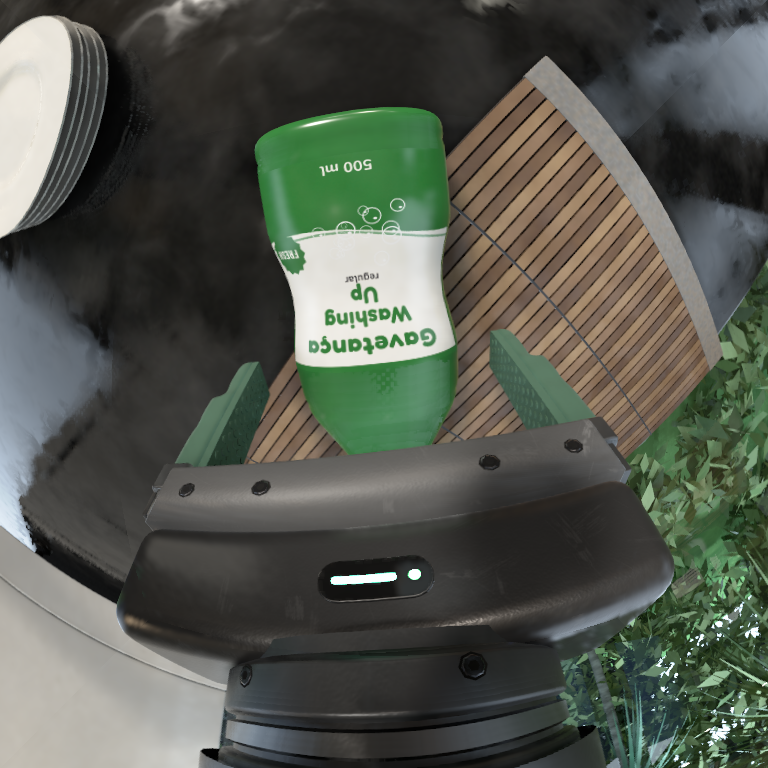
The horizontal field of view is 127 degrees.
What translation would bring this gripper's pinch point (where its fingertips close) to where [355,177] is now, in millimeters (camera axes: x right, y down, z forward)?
(-6, -62, -57)

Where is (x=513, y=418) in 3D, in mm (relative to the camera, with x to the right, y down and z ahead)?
(88, 24, 224)

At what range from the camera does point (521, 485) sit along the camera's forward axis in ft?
0.208

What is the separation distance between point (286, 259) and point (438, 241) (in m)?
0.060

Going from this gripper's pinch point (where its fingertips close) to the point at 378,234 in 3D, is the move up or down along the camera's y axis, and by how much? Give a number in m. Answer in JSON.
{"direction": "up", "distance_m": 0.044}

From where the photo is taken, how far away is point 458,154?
0.141m

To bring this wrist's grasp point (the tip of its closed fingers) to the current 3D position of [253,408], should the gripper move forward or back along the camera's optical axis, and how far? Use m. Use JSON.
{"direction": "back", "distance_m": 0.018}

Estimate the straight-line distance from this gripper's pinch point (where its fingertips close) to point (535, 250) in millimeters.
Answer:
107

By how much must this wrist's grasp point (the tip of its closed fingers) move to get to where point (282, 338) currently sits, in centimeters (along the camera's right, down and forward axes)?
(-5.4, -1.6, 2.8)

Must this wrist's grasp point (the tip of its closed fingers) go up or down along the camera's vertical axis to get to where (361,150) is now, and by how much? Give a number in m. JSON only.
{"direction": "up", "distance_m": 0.071}

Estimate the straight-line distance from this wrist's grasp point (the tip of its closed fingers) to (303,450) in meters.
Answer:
0.101

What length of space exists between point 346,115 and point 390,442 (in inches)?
5.69

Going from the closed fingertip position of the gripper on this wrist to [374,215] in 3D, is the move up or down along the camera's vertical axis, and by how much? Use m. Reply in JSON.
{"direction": "up", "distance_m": 0.050}

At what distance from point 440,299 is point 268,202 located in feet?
0.264

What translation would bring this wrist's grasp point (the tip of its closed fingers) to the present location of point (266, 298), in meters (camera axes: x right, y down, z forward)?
(-0.061, -0.037, 0.015)

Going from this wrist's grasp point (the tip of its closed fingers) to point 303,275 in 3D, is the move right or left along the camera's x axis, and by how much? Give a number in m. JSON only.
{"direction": "left", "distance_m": 0.028}

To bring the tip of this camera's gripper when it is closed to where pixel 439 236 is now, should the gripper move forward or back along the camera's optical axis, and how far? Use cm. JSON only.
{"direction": "back", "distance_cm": 3.8}

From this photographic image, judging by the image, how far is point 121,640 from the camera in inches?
13.11

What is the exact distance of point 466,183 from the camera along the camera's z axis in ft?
0.492

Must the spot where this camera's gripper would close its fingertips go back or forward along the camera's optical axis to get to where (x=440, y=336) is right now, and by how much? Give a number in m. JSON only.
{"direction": "back", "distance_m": 0.020}
